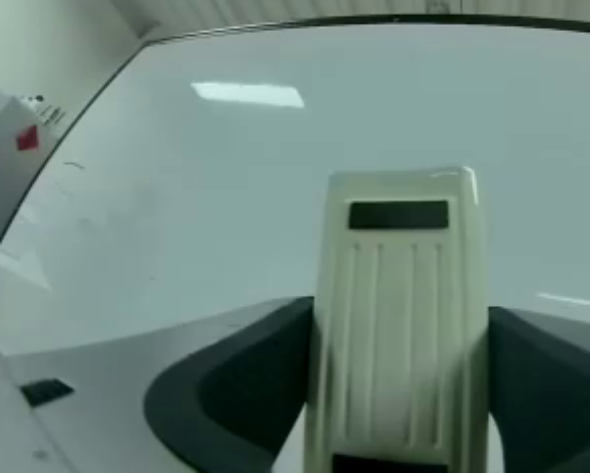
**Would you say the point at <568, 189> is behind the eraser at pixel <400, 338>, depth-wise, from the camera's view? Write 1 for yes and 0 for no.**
1

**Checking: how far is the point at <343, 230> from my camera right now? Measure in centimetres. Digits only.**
9.3

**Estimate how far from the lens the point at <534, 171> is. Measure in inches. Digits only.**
6.2

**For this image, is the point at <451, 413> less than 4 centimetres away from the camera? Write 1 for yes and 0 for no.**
0

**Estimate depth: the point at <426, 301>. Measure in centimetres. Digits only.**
8.1

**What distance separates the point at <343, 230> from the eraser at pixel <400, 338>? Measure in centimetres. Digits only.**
3.5

